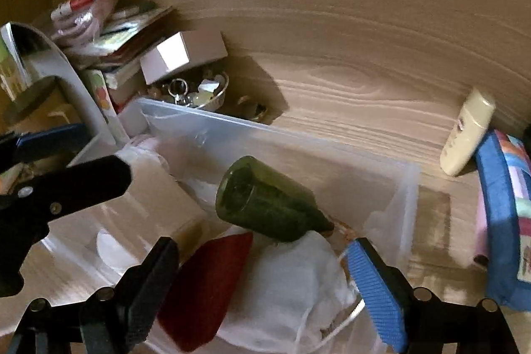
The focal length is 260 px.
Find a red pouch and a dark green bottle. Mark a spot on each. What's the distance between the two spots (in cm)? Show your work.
Red pouch: at (207, 291), depth ≈ 11.7 cm
Dark green bottle: at (266, 202), depth ≈ 14.6 cm
Gap across the image ≈ 5.1 cm
Depth gap = 14.6 − 11.7 = 2.9 cm
Straight-line distance = √(gap across the image² + depth gap²) = √(5.1² + 2.9²) = 5.9 cm
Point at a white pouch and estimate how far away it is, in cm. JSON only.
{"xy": [291, 294], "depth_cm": 12.3}
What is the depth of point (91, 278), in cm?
19.0
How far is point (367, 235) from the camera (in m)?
0.20
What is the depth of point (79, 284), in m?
0.18
